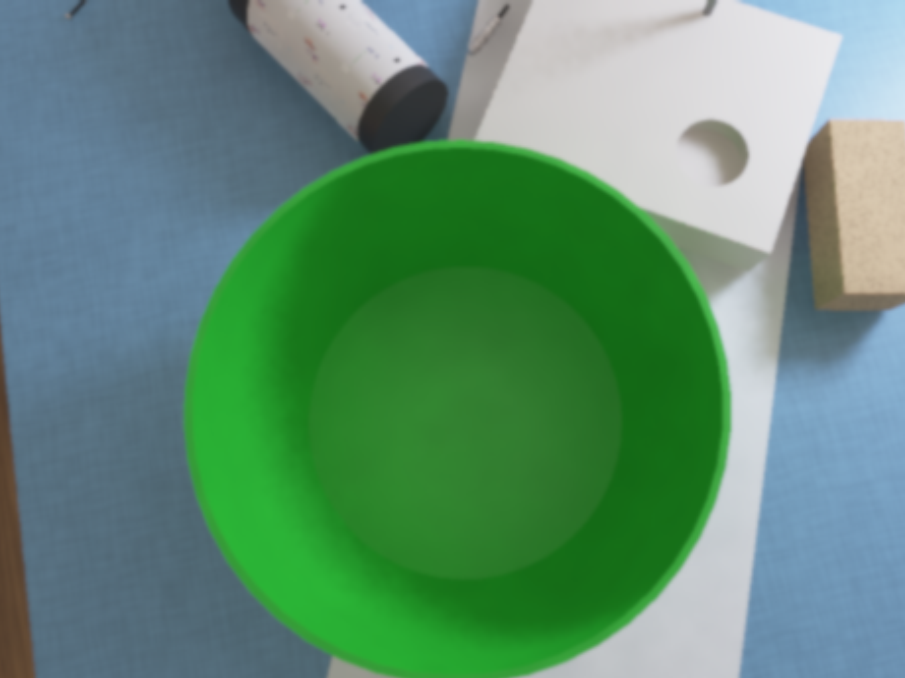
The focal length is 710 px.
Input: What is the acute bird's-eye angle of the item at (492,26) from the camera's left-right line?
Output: Roughly 54°.
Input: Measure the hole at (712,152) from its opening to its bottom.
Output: Roughly 13 mm.
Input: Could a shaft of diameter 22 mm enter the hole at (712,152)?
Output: Yes.
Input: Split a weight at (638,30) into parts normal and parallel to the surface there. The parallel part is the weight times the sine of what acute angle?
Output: Roughly 0°.
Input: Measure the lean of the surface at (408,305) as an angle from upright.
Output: Roughly 90°.
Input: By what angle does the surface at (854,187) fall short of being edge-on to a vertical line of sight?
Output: Roughly 90°.
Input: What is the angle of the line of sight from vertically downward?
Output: Roughly 12°.
